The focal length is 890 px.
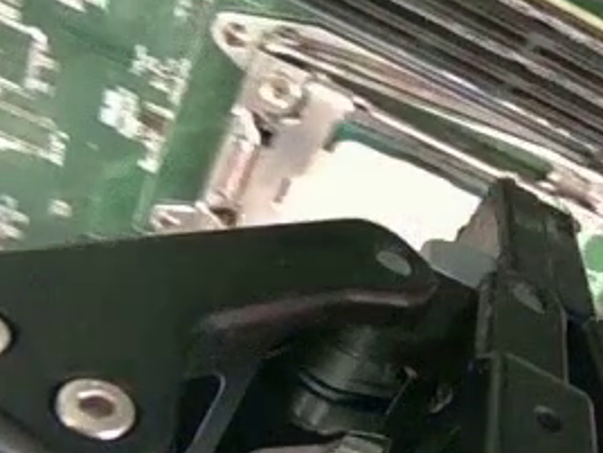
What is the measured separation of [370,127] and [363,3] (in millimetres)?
28

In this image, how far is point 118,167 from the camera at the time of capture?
0.225 meters

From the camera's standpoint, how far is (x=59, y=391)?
74mm

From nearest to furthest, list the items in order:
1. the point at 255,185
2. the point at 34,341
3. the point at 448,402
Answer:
1. the point at 34,341
2. the point at 448,402
3. the point at 255,185

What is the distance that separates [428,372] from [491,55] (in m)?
0.092

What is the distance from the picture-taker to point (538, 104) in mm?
184

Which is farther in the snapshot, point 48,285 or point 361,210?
point 361,210

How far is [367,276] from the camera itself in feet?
0.347

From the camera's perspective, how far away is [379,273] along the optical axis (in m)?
0.107

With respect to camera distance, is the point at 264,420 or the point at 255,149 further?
the point at 255,149

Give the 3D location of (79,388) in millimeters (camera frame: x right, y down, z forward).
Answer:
(-18, 13, 75)

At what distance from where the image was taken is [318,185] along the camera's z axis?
8.09 inches

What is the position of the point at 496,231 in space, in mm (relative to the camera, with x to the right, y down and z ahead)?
(31, 1, 138)

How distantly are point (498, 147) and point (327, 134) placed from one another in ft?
0.123

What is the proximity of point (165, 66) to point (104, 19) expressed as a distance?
15mm

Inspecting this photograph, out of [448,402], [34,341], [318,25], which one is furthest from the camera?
[318,25]

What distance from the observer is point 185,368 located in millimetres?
82

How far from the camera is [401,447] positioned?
0.108 meters

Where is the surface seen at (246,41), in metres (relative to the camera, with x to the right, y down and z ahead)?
(-0.011, -0.039, 0.196)

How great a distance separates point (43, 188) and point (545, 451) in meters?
0.178

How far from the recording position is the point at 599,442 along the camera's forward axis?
0.334 feet

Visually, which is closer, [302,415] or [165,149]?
[302,415]

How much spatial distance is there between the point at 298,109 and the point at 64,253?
114 millimetres
